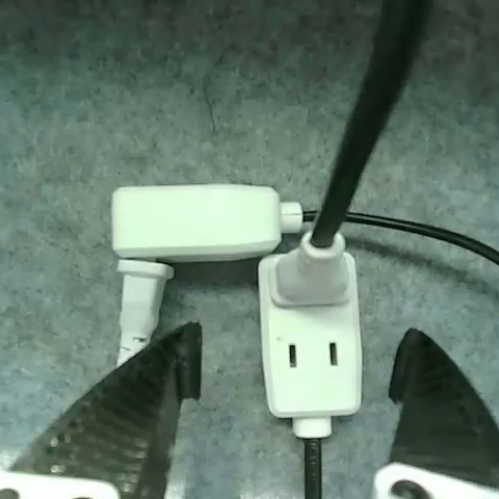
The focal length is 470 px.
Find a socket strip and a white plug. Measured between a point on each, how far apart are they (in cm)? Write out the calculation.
Socket strip: at (313, 390), depth ≈ 13.6 cm
White plug: at (143, 296), depth ≈ 13.2 cm
Offset across the image ≈ 5.6 cm
Depth offset = 13.6 − 13.2 = 0.4 cm
Total distance = √(offset across the image² + depth offset²) = √(5.6² + 0.4²) = 5.6 cm
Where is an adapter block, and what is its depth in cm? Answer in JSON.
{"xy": [193, 220], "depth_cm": 12.8}
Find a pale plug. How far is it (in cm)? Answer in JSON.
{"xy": [313, 272], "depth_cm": 11.5}
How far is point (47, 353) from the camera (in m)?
0.150
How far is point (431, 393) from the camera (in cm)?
10.2
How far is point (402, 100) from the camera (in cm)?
16.3
